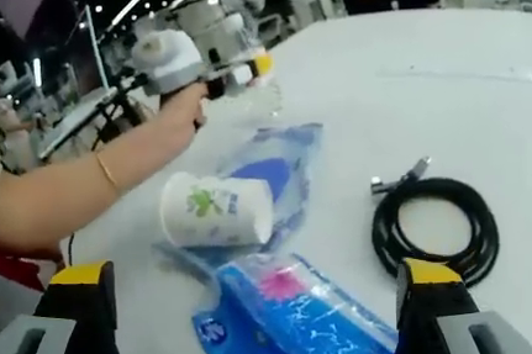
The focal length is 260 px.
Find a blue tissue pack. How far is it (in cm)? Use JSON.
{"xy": [291, 353], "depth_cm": 11.1}
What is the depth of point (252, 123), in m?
0.433
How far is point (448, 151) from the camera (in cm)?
21.5
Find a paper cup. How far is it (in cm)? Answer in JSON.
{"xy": [215, 210], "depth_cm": 19.3}
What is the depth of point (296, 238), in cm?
21.7
